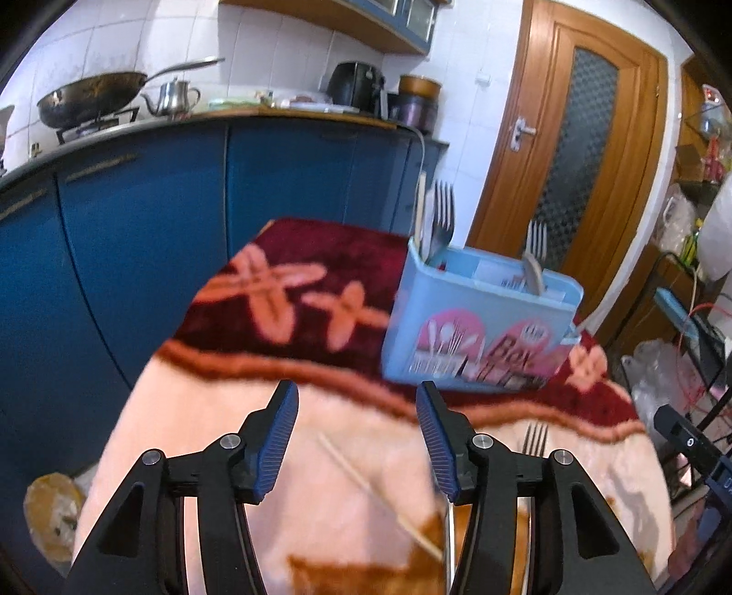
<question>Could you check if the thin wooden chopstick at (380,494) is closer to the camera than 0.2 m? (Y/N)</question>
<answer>Y</answer>
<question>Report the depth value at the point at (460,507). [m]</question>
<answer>The camera is 0.152 m from the point at (460,507).</answer>
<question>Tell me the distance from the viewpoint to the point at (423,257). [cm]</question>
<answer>Roughly 22.5 cm from the viewpoint.</answer>
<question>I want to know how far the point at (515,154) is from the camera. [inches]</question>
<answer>The point at (515,154) sits about 41.4 in away.</answer>
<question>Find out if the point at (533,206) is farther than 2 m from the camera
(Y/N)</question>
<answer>N</answer>
